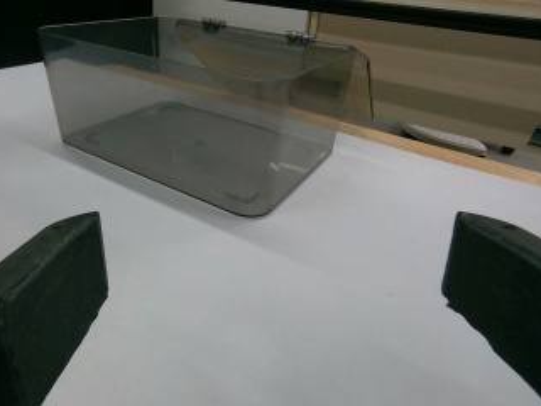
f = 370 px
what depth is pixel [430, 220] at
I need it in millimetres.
around 286 mm
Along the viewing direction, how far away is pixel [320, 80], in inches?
around 10.4 in
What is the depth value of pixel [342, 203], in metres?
around 0.293 m
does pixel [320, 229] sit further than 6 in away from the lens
yes
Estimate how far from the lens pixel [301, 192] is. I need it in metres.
around 0.303 m
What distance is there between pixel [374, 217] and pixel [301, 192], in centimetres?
around 6.0 cm
